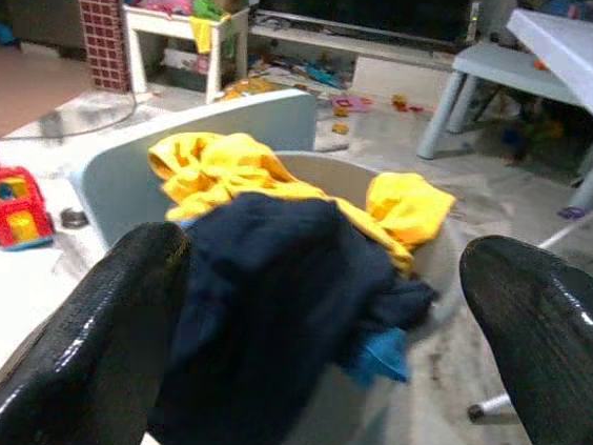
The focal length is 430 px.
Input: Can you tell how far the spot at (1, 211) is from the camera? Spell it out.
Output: one hundred ten centimetres
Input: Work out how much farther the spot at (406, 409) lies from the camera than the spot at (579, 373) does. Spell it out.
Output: eighty-eight centimetres
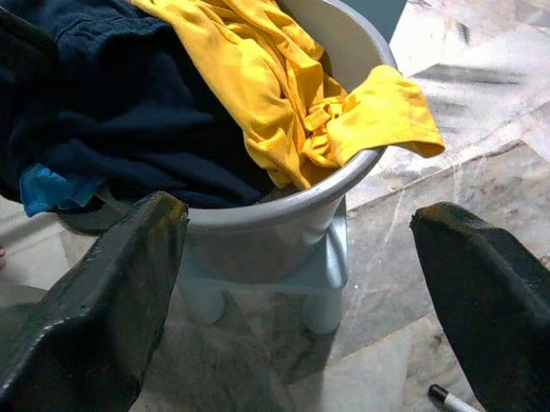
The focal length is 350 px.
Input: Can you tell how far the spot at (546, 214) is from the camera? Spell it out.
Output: eighty-nine centimetres
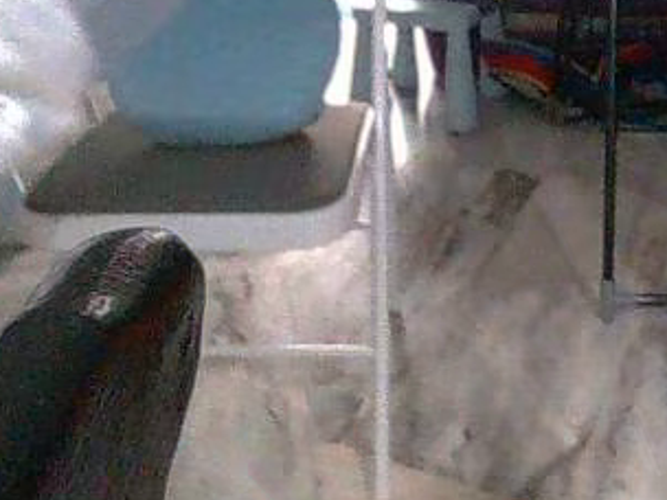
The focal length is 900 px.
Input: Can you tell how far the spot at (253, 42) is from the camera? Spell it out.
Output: one hundred five centimetres
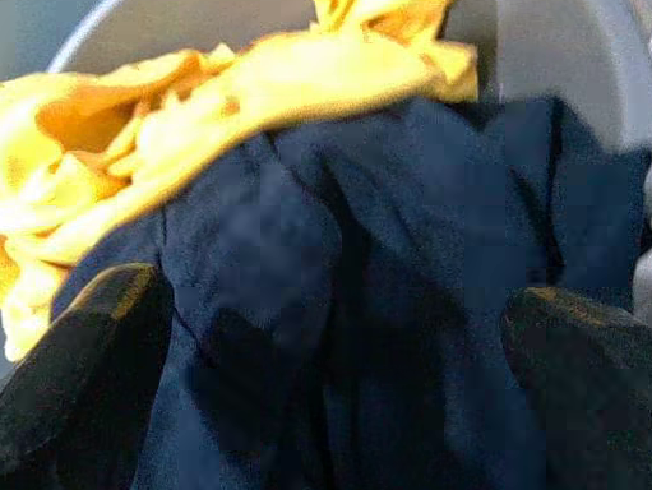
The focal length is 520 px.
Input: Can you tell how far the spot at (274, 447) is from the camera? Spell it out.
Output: eleven centimetres
